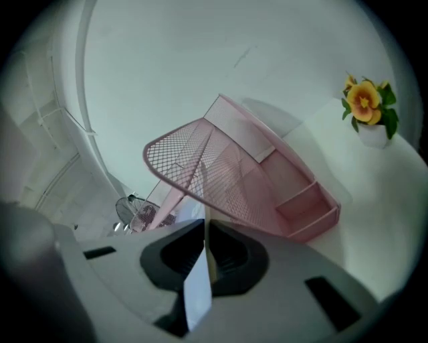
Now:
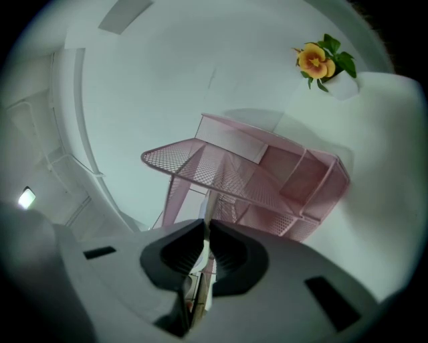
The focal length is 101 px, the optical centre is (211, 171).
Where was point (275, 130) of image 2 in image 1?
[288, 135]
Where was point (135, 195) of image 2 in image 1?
[125, 159]
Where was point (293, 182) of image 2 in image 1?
[291, 204]
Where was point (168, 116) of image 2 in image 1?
[179, 84]
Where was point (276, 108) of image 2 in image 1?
[297, 114]
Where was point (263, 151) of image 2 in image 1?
[269, 151]
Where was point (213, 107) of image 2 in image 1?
[233, 89]
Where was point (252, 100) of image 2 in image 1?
[277, 97]
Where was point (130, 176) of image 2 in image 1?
[123, 139]
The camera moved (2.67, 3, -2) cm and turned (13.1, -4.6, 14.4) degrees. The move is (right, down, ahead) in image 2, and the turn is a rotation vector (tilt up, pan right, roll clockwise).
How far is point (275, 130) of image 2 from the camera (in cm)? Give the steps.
Same point in image 1: (288, 135)
Lens distortion: too large to triangulate
Depth ≈ 34.6 cm
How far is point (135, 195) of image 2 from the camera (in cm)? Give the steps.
Same point in image 1: (125, 159)
Lens distortion: too large to triangulate
Depth ≈ 89.3 cm
